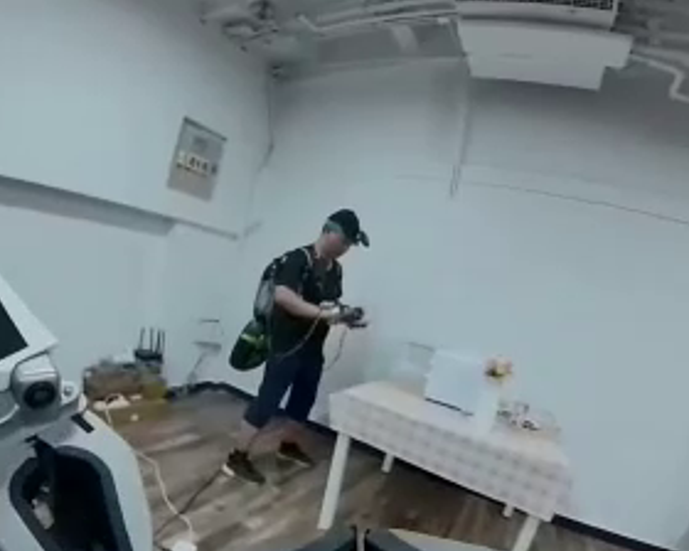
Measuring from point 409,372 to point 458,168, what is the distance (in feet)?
4.75

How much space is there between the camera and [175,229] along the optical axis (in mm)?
2789

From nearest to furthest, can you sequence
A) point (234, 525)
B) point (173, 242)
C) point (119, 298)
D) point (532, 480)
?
point (532, 480), point (234, 525), point (119, 298), point (173, 242)

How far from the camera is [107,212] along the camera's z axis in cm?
232.4

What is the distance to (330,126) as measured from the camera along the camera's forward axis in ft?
10.15

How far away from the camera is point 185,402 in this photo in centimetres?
277.7

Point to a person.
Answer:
[303, 330]

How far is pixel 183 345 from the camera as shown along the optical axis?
2940 mm

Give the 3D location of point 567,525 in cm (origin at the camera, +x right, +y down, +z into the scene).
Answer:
(143.7, 154.4, 180.6)

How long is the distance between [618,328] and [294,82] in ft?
10.77

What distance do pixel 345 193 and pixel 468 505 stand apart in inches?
95.21

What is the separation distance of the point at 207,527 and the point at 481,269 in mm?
2166

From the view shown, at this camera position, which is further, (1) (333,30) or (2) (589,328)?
(1) (333,30)

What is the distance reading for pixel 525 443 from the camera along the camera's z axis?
1.32 meters

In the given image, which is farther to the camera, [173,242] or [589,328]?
[173,242]

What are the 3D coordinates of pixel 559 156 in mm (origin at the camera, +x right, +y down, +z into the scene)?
(1385, -825, 2242)

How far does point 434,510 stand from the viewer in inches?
74.22

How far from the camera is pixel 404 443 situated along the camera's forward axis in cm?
140.1
